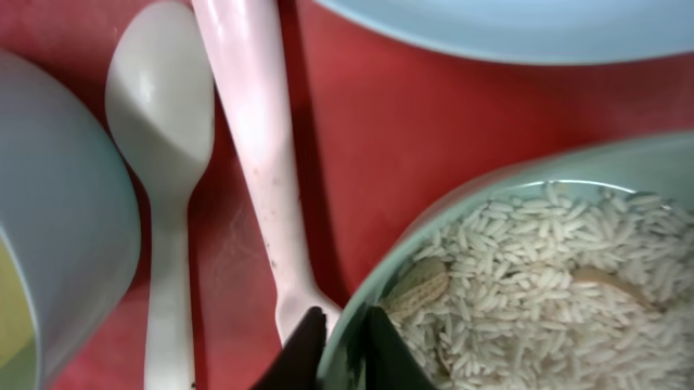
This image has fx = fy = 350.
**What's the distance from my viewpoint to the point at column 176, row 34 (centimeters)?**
9.3 cm

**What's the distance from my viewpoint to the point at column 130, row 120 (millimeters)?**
103 mm

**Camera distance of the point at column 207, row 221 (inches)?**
4.5 in

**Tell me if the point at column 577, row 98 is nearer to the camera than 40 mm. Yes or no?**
No

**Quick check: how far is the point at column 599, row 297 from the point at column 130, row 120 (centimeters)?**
13.7 cm

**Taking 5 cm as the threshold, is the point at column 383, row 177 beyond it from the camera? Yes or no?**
Yes

